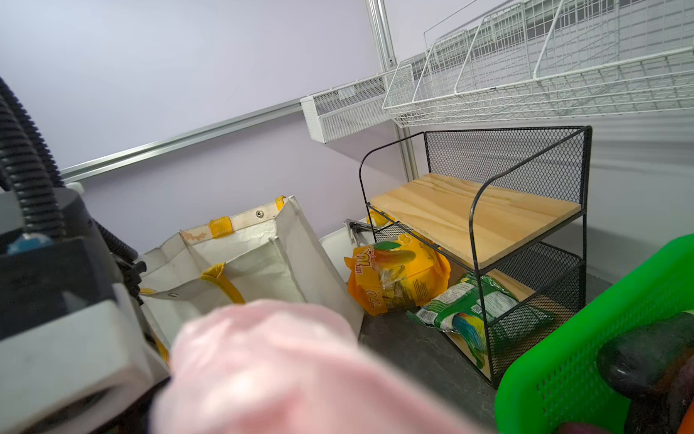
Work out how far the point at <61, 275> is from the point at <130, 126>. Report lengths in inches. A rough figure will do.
approx. 28 in

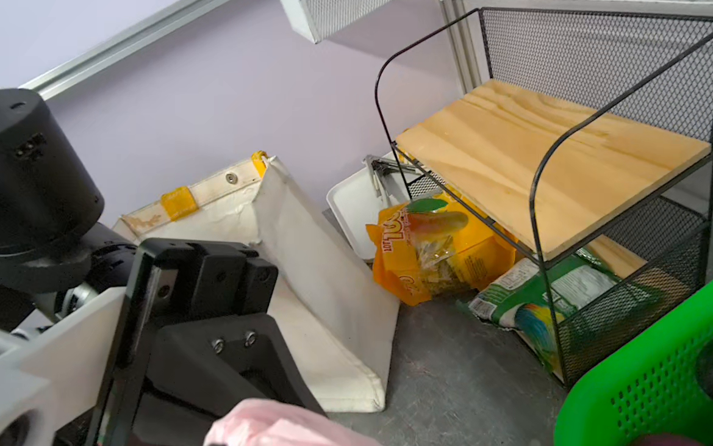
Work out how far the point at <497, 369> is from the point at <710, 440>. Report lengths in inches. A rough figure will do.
approx. 7 in

